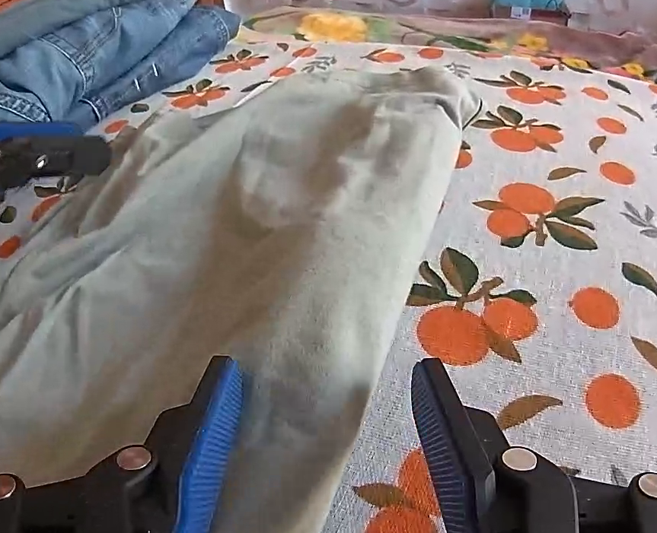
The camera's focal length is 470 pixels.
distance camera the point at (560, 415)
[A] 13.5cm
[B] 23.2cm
[A]
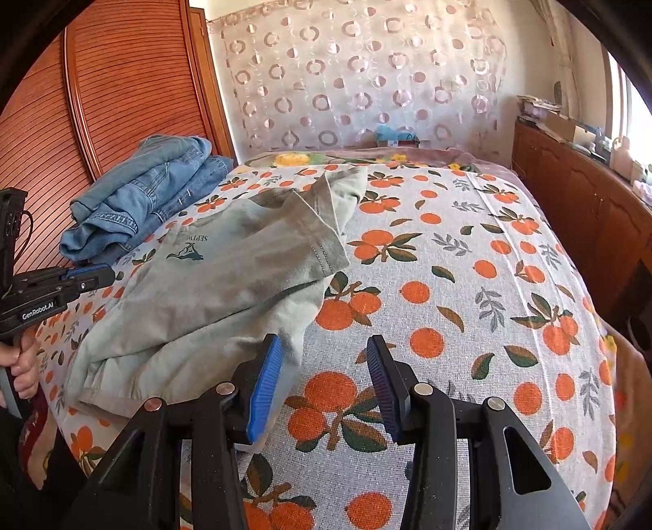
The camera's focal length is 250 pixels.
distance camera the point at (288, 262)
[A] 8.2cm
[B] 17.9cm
[B]
